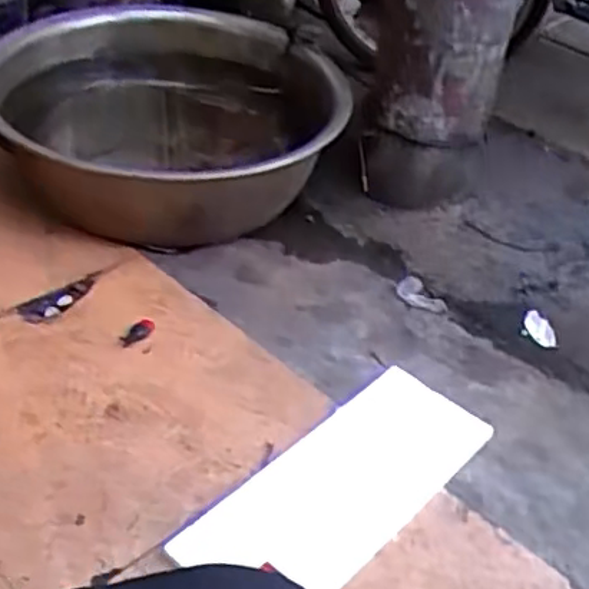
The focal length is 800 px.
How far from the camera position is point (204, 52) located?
1.758 metres

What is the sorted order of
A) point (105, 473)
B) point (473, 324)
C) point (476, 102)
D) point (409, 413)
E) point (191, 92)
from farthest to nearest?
1. point (191, 92)
2. point (476, 102)
3. point (473, 324)
4. point (409, 413)
5. point (105, 473)

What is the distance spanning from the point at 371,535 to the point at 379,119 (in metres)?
0.862

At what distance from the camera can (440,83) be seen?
1472 mm

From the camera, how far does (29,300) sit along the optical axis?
4.189 feet

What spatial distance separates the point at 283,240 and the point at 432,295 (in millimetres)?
319

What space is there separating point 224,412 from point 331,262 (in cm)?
47.4

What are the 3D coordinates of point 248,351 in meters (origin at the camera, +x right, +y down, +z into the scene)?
(-0.071, 0.088, 1.228)

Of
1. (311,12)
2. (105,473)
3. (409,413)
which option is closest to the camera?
(105,473)

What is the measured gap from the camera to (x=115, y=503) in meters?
0.973

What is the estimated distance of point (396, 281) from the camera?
1.452 metres

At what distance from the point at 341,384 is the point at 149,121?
0.898 m

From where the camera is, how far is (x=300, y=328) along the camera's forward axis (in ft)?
4.272

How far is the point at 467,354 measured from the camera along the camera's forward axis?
1.318 m

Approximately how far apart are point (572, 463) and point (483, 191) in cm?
66.7

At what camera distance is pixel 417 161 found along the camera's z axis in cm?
157.1

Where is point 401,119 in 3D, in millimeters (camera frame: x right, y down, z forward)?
(205, -333, 1534)

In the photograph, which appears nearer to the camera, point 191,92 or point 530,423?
point 530,423

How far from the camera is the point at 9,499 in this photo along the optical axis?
38.00 inches

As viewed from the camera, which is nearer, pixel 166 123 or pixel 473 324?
pixel 473 324

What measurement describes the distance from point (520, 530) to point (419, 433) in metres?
0.184

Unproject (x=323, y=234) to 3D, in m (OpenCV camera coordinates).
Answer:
(0.057, -0.118, 1.582)

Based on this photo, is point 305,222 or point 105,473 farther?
point 305,222
